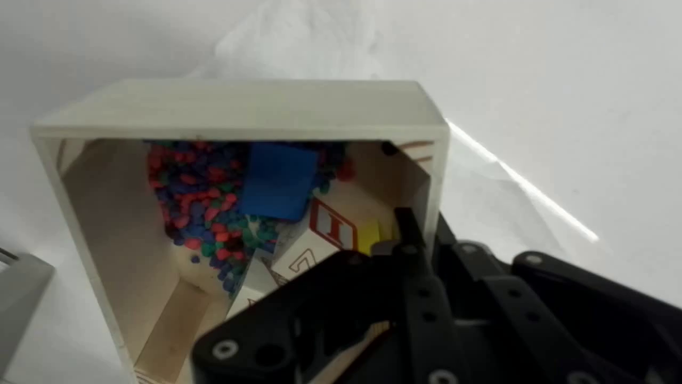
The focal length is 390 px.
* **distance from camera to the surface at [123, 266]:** 18 cm
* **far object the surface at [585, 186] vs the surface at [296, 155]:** The surface at [585, 186]
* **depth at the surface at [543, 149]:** 26 cm
